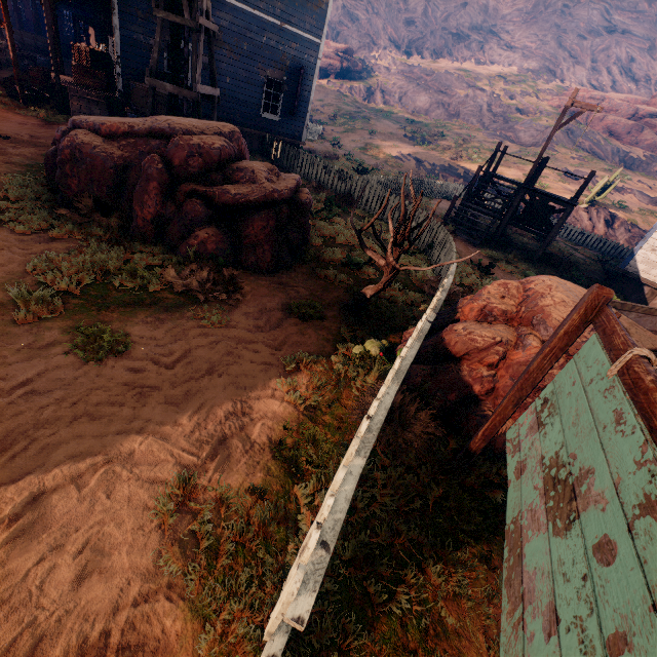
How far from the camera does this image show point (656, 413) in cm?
144

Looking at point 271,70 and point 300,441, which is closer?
point 300,441

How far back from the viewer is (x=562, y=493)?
179 centimetres

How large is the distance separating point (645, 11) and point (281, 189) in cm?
8452

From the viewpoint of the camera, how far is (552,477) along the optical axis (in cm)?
194

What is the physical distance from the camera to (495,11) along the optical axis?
5606 centimetres

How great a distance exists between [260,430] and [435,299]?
3207 mm

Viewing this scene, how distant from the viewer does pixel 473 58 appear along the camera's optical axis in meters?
54.1

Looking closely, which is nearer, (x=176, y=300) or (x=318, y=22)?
(x=176, y=300)

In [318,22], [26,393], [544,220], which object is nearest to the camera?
[26,393]

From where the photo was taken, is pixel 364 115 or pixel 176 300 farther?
pixel 364 115

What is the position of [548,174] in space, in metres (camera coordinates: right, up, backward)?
(19.53, 13.71, -29.14)

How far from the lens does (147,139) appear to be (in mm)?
5898

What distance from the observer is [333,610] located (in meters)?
2.37

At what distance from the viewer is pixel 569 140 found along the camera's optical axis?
37.0 m

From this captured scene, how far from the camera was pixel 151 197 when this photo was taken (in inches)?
223

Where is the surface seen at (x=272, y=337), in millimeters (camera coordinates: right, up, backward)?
(-820, -128, -4812)

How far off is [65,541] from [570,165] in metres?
40.9

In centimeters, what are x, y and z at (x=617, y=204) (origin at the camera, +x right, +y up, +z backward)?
(2294, 982, -2608)

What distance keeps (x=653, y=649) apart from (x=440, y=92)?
57.9m

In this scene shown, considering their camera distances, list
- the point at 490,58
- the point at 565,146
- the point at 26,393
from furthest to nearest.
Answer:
the point at 490,58 → the point at 565,146 → the point at 26,393

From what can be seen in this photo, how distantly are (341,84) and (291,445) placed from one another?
54.4m

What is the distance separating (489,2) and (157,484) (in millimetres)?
82921
